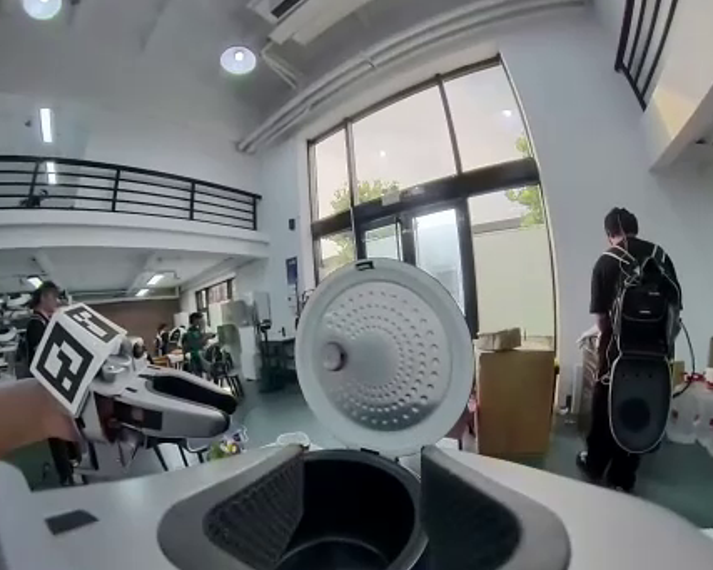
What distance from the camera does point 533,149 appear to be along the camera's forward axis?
2.33 metres

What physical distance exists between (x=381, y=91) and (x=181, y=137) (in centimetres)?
348.4

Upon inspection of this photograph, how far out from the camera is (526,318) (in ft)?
8.21

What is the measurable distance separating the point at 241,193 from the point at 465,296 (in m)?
4.40

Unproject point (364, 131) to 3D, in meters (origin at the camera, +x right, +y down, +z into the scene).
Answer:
(0.126, -2.543, 3.951)

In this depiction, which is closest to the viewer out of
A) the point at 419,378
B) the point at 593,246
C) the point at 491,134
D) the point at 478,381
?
the point at 419,378

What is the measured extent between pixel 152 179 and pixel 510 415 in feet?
17.83

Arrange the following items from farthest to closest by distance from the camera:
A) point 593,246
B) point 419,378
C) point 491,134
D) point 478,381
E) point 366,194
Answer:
point 366,194, point 491,134, point 593,246, point 478,381, point 419,378

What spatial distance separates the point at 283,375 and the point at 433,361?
4272mm

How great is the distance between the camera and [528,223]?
8.375ft

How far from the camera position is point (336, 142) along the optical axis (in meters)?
4.30

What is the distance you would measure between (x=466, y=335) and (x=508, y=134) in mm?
3520

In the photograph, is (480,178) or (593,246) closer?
(593,246)

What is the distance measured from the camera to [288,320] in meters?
4.36

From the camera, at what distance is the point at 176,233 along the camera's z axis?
350.9 centimetres

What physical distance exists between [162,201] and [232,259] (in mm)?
1991

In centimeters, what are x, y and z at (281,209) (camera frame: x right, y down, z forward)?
(-138.3, -141.2, 460.7)

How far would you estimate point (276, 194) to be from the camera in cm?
470.9

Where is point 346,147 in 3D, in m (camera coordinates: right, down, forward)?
(-0.173, -2.316, 4.106)

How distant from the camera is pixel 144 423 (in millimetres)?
160

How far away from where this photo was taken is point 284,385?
3848 mm

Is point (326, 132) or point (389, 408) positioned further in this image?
point (326, 132)
